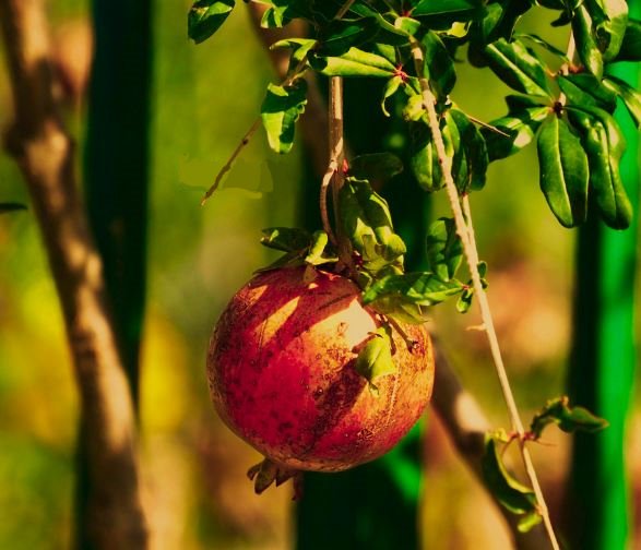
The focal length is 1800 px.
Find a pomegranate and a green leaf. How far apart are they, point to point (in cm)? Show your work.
Pomegranate: at (312, 372), depth ≈ 62.6 cm
Green leaf: at (604, 163), depth ≈ 64.5 cm
Difference in the image plane ≈ 12.8 cm
Depth difference = 64.5 − 62.6 = 1.9 cm
Straight-line distance = √(difference in the image plane² + depth difference²) = √(12.8² + 1.9²) = 12.9 cm
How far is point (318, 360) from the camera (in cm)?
62.6
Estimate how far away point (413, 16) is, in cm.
61.8
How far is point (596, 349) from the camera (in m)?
0.945
